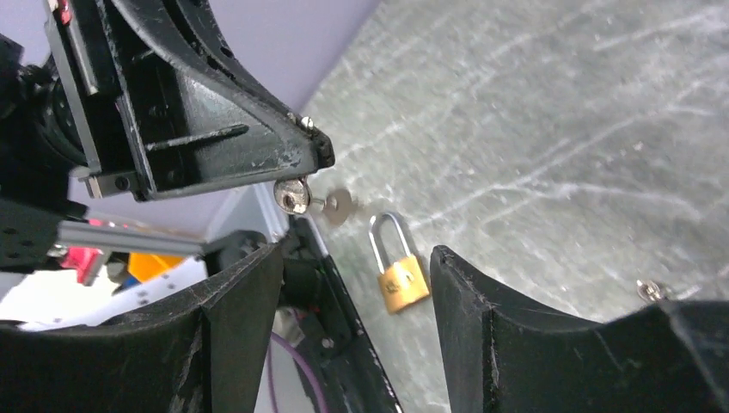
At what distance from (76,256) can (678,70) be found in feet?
4.996

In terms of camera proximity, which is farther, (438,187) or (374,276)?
(374,276)

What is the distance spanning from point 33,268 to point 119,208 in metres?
0.459

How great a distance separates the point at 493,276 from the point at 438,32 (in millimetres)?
302

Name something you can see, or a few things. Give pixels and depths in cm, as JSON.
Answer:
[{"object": "small silver key", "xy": [292, 195], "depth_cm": 16.5}]

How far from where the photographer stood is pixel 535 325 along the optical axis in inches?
2.45

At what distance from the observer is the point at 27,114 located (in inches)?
7.96

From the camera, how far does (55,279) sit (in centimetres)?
121.2

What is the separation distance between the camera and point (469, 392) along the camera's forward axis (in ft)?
0.300

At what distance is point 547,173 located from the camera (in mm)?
337

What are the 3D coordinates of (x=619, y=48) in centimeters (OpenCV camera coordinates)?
(21.4, -13.5, 31.9)

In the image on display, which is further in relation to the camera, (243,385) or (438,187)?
(438,187)

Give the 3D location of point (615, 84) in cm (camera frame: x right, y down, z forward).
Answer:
(20.8, -10.2, 31.5)

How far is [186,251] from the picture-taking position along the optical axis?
719 mm

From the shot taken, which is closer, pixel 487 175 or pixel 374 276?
pixel 487 175

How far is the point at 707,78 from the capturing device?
0.275m

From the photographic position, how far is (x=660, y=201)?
0.912 ft

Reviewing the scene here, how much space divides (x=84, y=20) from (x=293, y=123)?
0.096m
